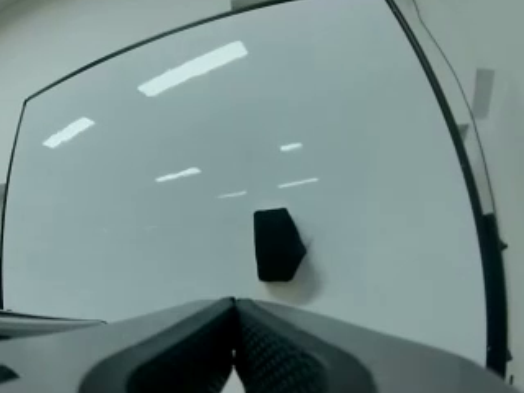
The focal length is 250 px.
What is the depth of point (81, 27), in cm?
109.1
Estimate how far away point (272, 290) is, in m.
0.37
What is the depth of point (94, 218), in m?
0.49
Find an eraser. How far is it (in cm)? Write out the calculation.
Location: (277, 246)
Edge pixels: (280, 208), (280, 282)
Apparent size = 282 - 208 = 74 px
Real size ~ 11.0 cm
Distance from the camera = focal length * real size / apparent size = 250 * 11.0 / 74 = 37.2 cm
